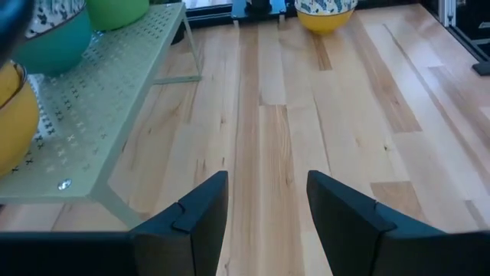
Please estimate the fingertips' distance from the green bowl at column 112, row 14. Measure in cm. Round it. Format: JSON Answer: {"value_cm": 33}
